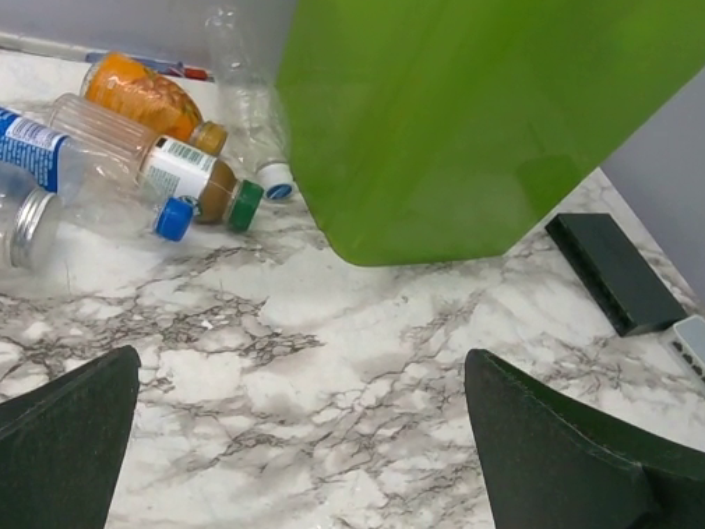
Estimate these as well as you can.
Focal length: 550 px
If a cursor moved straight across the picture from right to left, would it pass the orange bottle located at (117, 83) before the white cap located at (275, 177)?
no

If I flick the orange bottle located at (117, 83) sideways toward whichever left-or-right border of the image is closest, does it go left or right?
left

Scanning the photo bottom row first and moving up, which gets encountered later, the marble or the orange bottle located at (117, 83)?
the orange bottle

